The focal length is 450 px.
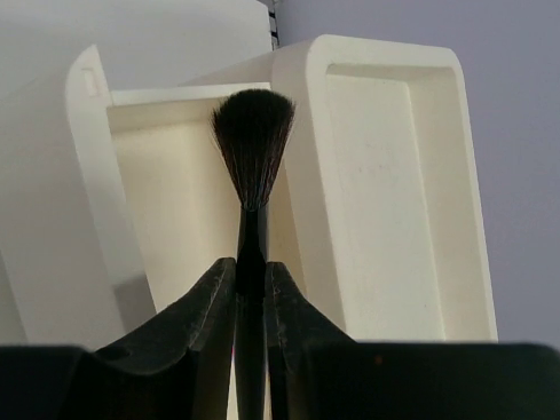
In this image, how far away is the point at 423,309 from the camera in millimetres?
333

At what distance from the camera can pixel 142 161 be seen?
0.756 ft

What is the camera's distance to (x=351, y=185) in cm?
25.2

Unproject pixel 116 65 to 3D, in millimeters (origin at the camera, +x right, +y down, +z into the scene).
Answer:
(-150, -132, 407)

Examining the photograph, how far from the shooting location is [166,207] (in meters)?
0.242

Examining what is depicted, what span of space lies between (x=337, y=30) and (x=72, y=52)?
39.6 cm

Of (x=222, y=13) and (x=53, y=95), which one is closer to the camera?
(x=53, y=95)

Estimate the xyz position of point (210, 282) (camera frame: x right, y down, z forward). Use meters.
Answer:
(-0.019, 0.019, 0.119)

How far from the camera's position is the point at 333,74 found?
0.246 metres

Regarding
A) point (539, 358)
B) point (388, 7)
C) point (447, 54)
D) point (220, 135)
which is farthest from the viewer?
point (388, 7)

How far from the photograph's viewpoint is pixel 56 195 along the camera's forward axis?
5.58 inches

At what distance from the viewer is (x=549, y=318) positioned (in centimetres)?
53.2

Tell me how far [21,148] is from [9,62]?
23.5cm

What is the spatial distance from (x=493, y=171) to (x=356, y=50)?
38.8cm

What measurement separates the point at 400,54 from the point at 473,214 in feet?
0.484

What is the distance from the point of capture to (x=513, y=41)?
0.529 metres

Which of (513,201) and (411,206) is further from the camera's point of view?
(513,201)

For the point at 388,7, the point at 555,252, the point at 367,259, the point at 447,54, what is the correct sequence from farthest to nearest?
1. the point at 388,7
2. the point at 555,252
3. the point at 447,54
4. the point at 367,259

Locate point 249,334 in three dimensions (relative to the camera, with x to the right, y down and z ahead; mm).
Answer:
(-10, 40, 141)

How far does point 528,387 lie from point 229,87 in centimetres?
17.0

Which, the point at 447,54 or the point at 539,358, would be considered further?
the point at 447,54

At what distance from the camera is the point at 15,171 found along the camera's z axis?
0.149m

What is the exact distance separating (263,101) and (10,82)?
0.286m
